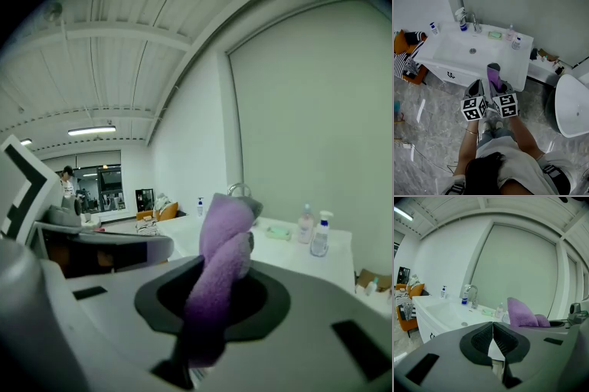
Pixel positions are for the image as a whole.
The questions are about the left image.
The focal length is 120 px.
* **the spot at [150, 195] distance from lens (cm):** 386.3
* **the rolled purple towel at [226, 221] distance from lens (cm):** 10.1
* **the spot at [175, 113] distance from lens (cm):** 166.6
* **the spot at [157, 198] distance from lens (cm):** 230.9
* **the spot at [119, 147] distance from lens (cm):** 369.6
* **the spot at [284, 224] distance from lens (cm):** 47.7
